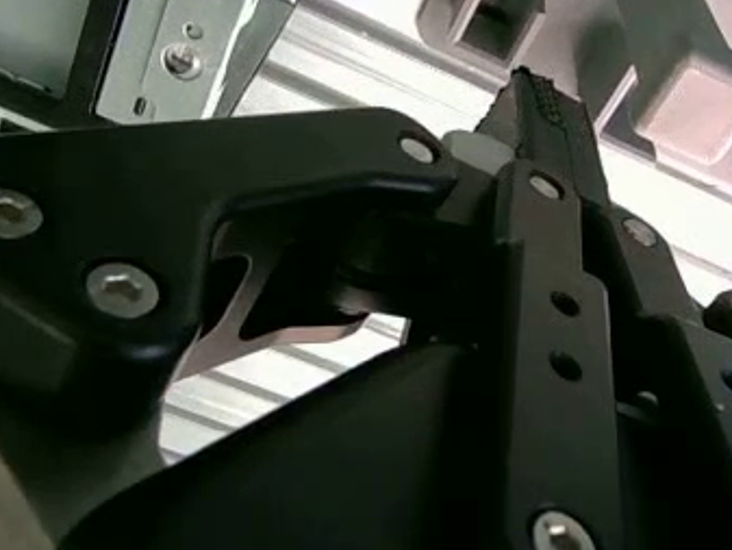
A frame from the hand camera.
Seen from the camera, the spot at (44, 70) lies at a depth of 22.8 cm.
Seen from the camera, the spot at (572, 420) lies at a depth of 7.9 cm.
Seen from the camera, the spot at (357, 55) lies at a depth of 38.2 cm.
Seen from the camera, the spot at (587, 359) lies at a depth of 8.8 cm.
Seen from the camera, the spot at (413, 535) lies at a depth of 7.3 cm.
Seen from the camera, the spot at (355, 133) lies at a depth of 11.3 cm.
